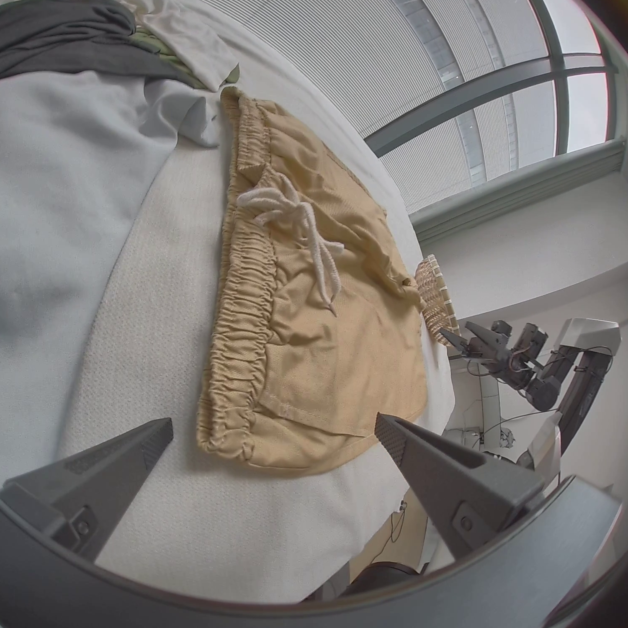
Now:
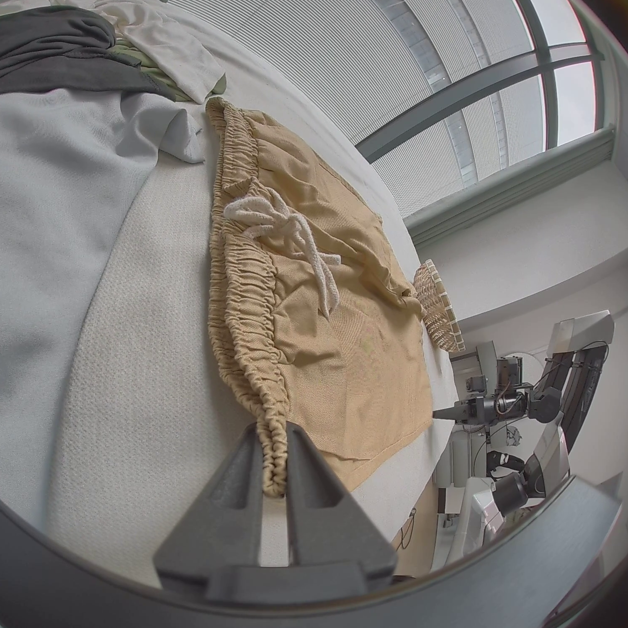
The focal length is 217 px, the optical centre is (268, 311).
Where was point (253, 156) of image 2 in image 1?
[266, 143]
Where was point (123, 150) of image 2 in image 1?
[146, 131]
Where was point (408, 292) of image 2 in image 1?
[408, 281]
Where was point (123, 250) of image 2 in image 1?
[145, 220]
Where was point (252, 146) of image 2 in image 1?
[264, 134]
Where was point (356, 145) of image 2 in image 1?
[365, 138]
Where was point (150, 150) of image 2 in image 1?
[171, 133]
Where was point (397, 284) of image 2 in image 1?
[397, 273]
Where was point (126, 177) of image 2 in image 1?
[149, 155]
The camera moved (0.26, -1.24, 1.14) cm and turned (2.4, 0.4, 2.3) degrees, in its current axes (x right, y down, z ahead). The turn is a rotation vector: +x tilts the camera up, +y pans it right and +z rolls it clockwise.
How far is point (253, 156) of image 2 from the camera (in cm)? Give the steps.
Match in image 1: (266, 143)
Lens distortion: too large to triangulate
Estimated depth ≈ 15.2 cm
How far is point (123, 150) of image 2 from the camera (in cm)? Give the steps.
Match in image 1: (146, 131)
Lens distortion: too large to triangulate
Estimated depth ≈ 9.8 cm
